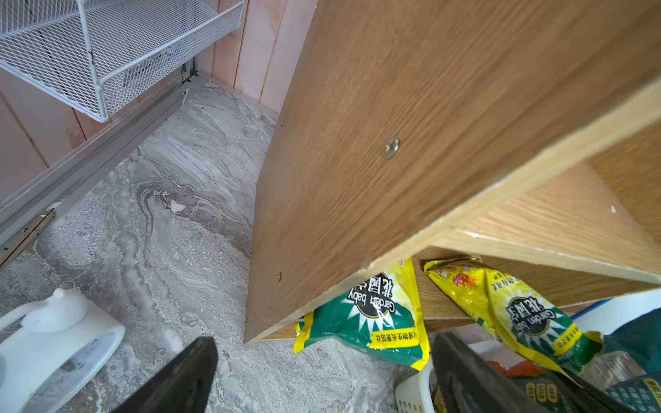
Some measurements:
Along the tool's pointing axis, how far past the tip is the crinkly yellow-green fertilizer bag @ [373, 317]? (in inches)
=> Looks like 2.7in.
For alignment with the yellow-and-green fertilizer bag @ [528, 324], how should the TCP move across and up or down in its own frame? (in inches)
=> To center the yellow-and-green fertilizer bag @ [528, 324] on the tool axis, the gripper moves 7.7in right and 4.0in down.
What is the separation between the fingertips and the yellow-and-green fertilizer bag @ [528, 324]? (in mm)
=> That's about 237mm.
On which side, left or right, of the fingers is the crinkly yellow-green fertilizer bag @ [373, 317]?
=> It's right for the crinkly yellow-green fertilizer bag @ [373, 317].
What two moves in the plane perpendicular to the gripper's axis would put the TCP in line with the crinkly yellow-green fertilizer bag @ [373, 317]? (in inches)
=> The sideways and vertical offset from the gripper's axis to the crinkly yellow-green fertilizer bag @ [373, 317] is 1.5in right and 2.6in down.
